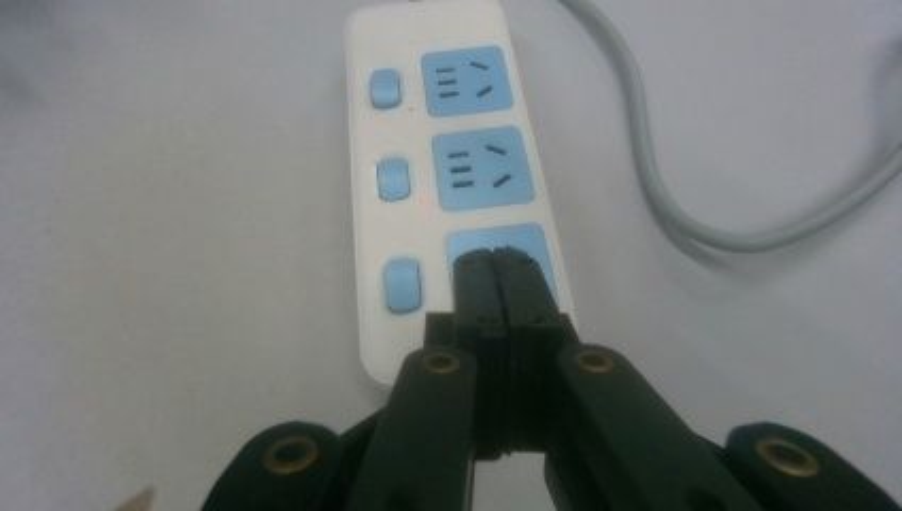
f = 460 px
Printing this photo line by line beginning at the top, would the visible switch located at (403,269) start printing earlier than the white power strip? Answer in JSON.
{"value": "no"}
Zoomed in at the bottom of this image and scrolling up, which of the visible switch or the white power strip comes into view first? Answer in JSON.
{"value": "the visible switch"}
